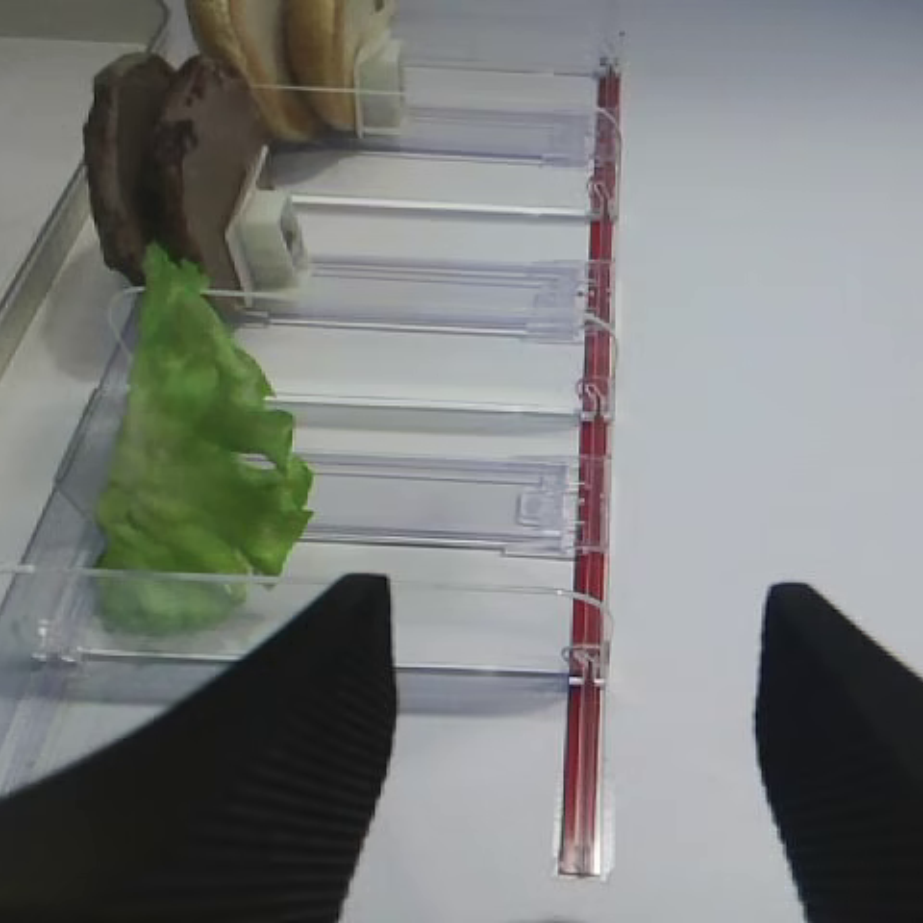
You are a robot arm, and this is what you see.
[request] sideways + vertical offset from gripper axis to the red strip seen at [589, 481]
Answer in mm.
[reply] 1 millimeter to the right, 76 millimeters down
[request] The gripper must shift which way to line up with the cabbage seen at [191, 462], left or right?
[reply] left
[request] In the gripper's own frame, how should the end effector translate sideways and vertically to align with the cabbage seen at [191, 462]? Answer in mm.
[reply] 114 millimeters left and 40 millimeters down
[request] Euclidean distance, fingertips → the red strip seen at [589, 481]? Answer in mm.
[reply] 224 millimeters
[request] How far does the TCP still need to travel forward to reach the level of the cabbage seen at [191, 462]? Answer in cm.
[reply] 14.6 centimeters
